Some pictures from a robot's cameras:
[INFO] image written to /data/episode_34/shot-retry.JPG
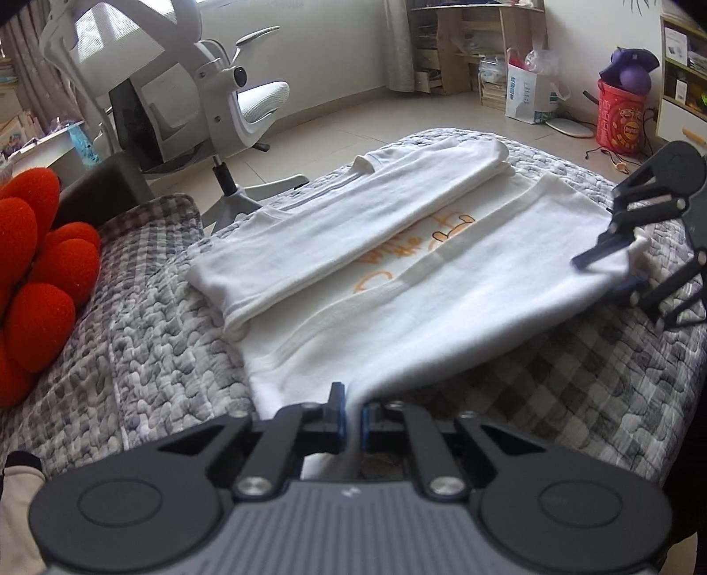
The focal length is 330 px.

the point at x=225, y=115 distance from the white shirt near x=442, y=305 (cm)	68
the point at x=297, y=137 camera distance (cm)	179
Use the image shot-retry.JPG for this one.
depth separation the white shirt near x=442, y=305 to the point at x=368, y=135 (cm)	135
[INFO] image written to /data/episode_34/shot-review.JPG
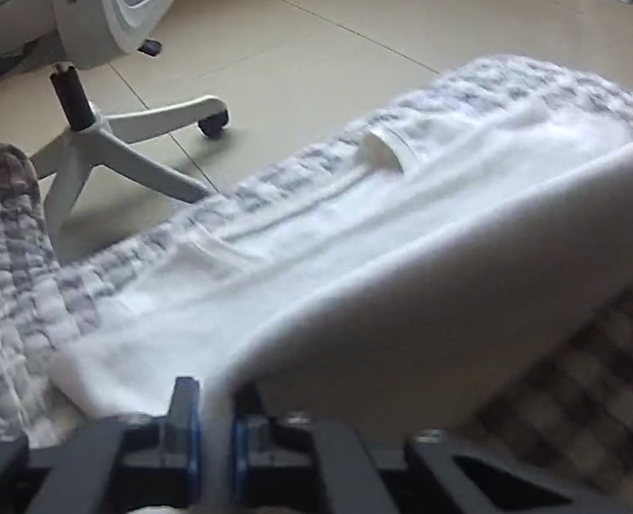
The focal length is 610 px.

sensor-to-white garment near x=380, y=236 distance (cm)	35
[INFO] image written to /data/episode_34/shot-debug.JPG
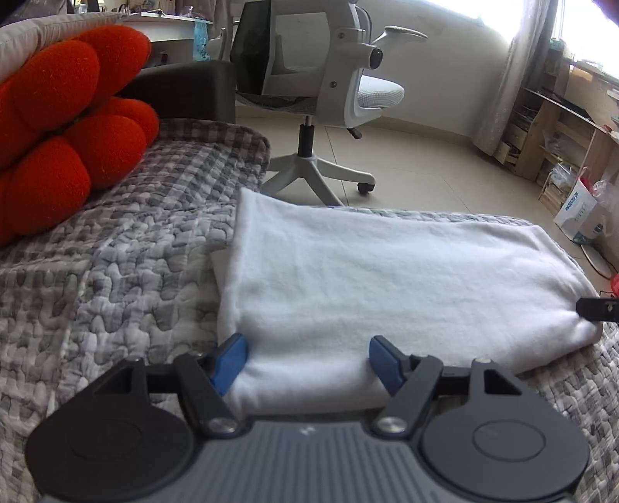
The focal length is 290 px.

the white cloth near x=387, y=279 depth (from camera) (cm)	21
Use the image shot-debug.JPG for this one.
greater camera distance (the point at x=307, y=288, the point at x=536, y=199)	point at x=536, y=199
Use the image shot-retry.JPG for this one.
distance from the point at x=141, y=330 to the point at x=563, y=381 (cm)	37
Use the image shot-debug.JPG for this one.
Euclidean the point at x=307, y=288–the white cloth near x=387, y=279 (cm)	6
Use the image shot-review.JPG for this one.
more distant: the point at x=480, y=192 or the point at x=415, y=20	point at x=415, y=20
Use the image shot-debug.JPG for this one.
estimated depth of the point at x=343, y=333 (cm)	17
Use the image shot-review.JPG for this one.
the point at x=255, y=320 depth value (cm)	31
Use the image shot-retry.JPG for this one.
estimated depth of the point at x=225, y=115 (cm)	62
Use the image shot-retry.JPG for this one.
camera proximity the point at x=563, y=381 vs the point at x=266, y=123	point at x=563, y=381
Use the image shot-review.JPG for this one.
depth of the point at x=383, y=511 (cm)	7
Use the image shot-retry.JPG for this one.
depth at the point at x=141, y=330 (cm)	29
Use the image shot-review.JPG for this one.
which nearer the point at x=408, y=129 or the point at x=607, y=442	point at x=607, y=442
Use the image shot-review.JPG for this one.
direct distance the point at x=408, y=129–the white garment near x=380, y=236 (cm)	10
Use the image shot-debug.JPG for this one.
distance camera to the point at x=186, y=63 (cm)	42
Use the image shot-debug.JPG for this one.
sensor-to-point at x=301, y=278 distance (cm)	19
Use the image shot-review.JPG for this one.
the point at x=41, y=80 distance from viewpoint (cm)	165
